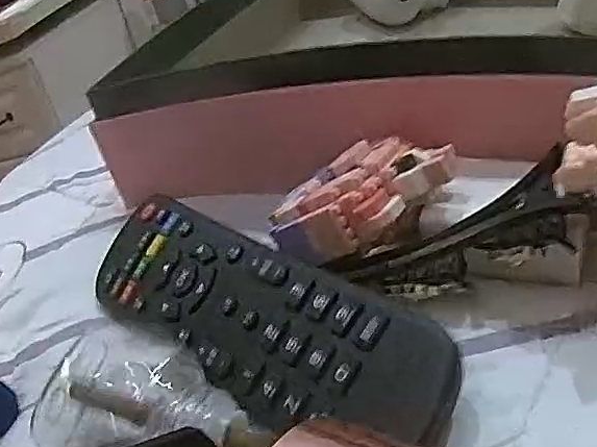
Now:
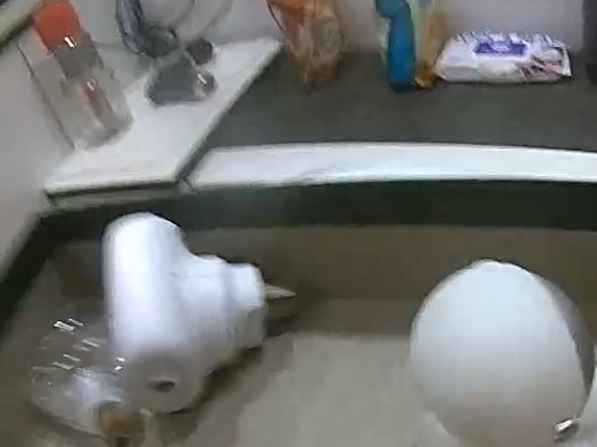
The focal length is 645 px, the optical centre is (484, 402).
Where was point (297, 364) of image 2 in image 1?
[469, 14]
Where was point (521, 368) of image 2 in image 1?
out of view
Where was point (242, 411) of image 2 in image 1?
[437, 26]
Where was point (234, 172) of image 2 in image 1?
hidden
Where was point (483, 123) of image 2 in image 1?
hidden
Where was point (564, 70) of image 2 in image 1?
hidden
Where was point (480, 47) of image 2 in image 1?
hidden
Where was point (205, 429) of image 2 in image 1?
[413, 32]
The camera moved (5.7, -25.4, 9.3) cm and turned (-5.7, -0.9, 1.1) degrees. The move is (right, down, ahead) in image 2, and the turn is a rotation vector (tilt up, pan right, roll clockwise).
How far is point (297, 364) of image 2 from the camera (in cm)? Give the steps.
Same point in image 1: (469, 14)
Lens distortion: too large to triangulate
Estimated depth ≈ 22.2 cm
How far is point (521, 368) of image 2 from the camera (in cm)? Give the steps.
Same point in image 1: out of view, so can't triangulate
Estimated depth ≈ 14.1 cm
